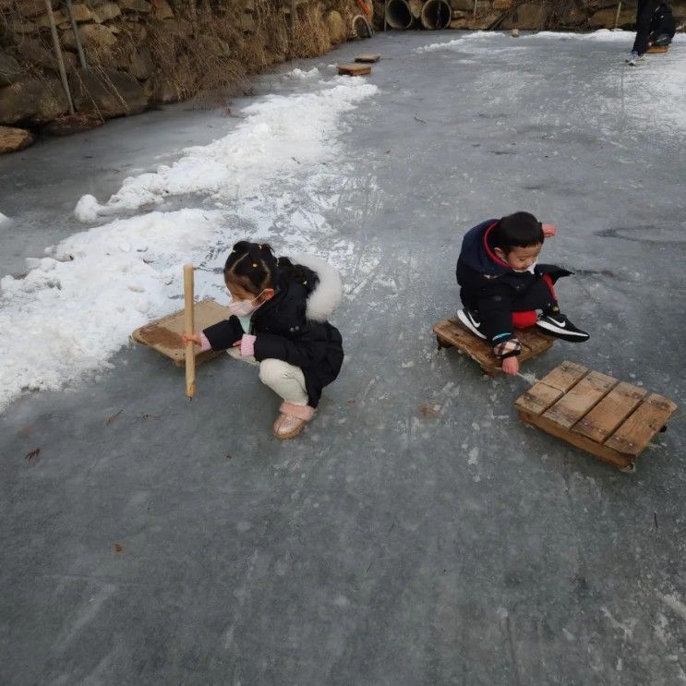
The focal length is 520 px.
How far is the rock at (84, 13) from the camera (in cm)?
688.7
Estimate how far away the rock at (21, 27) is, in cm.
636.7
